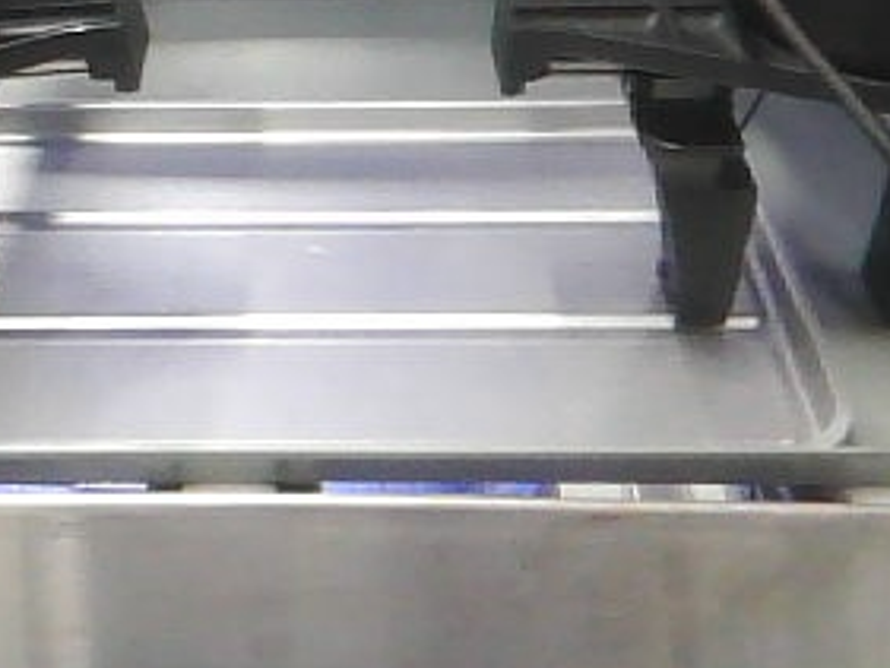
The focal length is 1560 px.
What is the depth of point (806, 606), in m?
0.328
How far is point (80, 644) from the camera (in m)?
0.340
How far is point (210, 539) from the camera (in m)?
0.322
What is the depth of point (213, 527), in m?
0.321
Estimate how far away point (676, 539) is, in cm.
32.0
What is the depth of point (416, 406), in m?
0.367
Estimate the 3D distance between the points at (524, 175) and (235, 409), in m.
0.124
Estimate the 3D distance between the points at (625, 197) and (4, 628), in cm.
20.3
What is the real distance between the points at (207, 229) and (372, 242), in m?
0.046
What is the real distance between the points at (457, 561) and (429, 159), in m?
0.162
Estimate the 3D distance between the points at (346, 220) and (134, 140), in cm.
7.6
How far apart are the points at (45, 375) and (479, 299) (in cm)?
11.1
